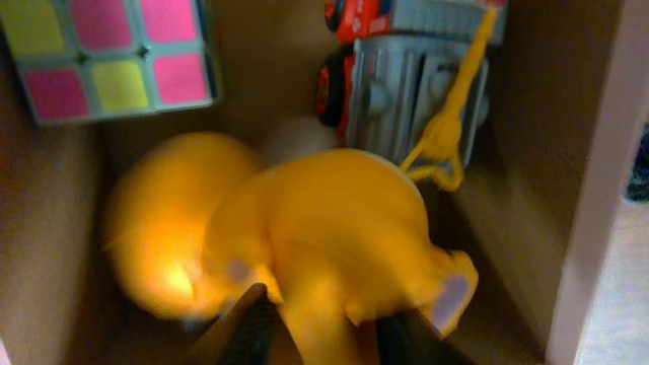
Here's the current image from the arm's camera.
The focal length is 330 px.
how far past the point at [71, 44] is the point at [556, 297], depth-wise
Give it in inches. Answer: 0.9
how far past the point at [54, 192] is the point at [294, 60], depth-wise
Give it in inches. Answer: 2.1
how far past the point at [375, 298] is the point at [28, 28], depth-wise
Give it in inches. Answer: 0.9
I'd like the distance from the camera to the point at [437, 156]. Give it in inches. Answer: 4.6
